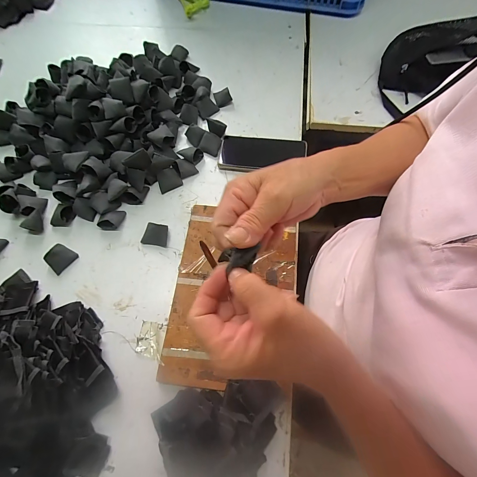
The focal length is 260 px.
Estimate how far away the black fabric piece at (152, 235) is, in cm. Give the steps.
Edges: (141, 239), (167, 243)
Actual size ≈ 4.4 cm
Apparent size = √((167 - 141)² + (243 - 239)²) = 26 px
Depth = focal length × actual size / apparent size = 260 × 4.4 / 26 = 44.0 cm
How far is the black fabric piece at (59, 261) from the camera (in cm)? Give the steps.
Edges: (52, 270), (73, 251)
Actual size ≈ 4.6 cm
Apparent size = √((73 - 52)² + (270 - 251)²) = 28 px
Depth = focal length × actual size / apparent size = 260 × 4.6 / 28 = 42.7 cm
